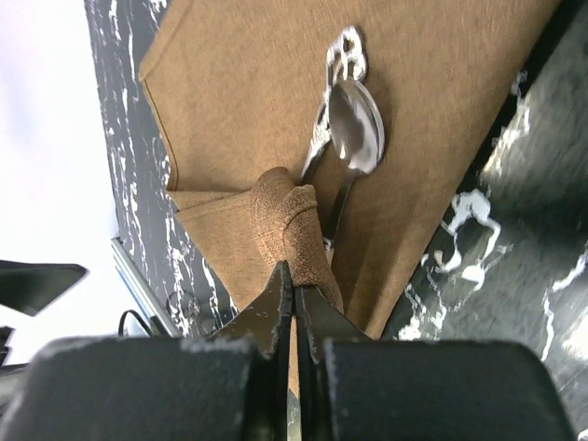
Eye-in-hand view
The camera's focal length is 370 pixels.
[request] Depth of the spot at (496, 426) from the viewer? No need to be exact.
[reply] Maybe 0.03 m.
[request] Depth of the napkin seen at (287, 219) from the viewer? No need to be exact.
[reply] Maybe 0.15 m.
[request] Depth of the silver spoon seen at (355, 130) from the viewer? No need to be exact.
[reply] Maybe 0.17 m.
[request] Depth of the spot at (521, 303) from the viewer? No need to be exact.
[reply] Maybe 0.14 m.
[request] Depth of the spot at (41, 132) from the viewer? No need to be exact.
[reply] Maybe 0.54 m.
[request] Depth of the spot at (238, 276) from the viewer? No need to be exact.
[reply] Maybe 0.28 m.
